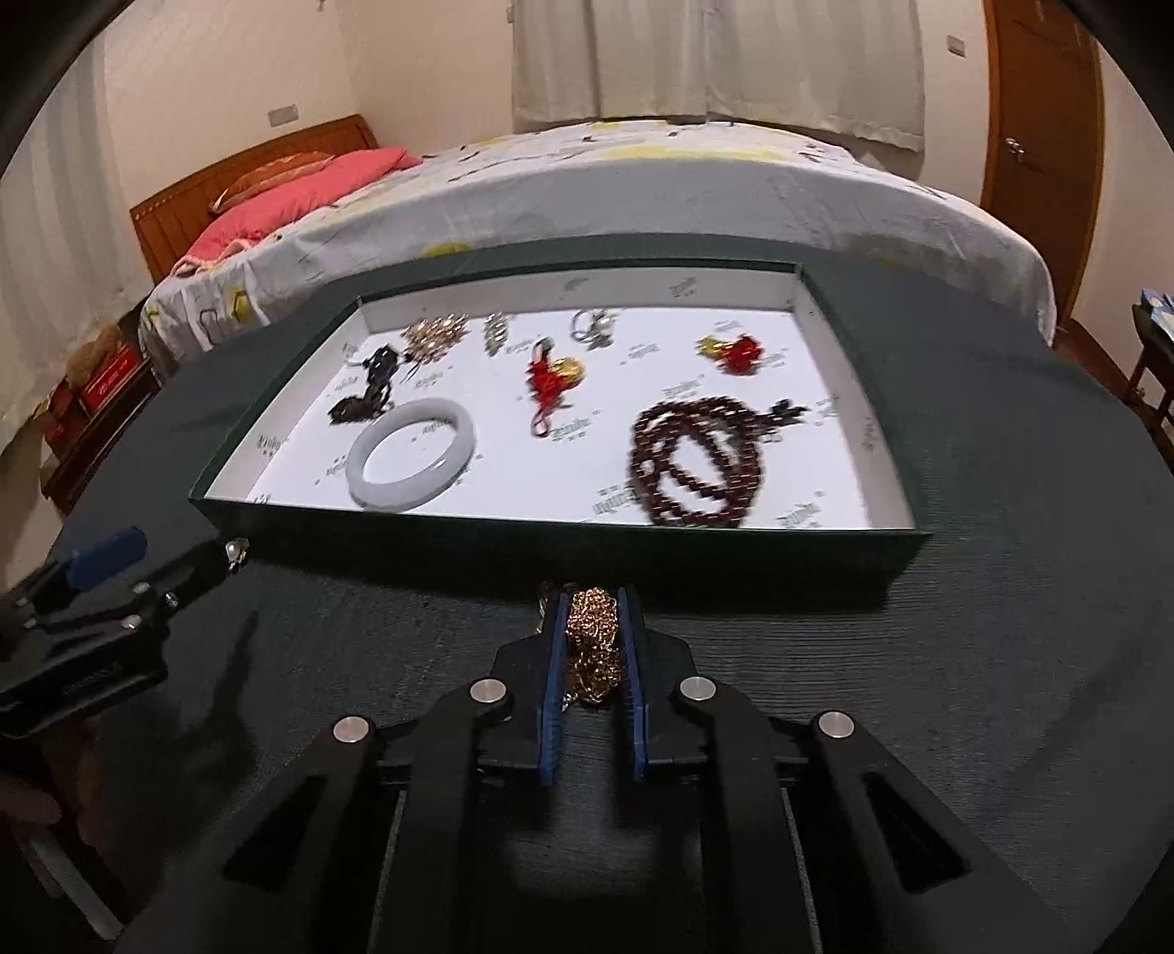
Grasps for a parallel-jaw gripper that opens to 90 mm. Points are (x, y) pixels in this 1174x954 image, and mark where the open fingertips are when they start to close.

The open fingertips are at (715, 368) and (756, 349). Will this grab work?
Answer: Yes

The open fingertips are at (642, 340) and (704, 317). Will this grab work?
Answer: No

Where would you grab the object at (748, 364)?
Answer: [[683, 360], [792, 358]]

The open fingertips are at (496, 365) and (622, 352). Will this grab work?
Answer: Yes

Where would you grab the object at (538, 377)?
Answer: [[512, 371], [599, 355]]

